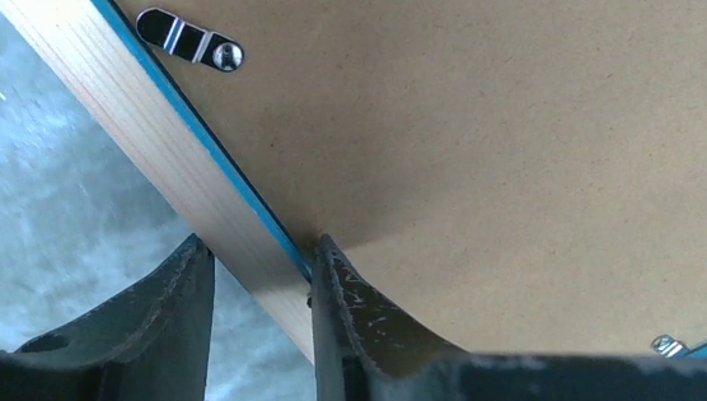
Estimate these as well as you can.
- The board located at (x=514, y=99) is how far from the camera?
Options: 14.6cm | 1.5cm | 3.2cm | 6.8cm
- 14.6cm
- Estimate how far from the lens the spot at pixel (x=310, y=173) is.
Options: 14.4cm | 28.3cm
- 14.4cm
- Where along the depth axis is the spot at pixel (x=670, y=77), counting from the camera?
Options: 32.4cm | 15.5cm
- 15.5cm
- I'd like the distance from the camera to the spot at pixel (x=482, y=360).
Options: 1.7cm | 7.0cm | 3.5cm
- 3.5cm
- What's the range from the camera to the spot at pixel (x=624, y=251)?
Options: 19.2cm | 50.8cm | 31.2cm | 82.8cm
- 19.2cm
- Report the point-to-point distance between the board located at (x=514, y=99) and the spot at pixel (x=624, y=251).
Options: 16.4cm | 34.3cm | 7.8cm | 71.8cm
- 7.8cm
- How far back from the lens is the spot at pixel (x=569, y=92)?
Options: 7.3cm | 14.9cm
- 14.9cm
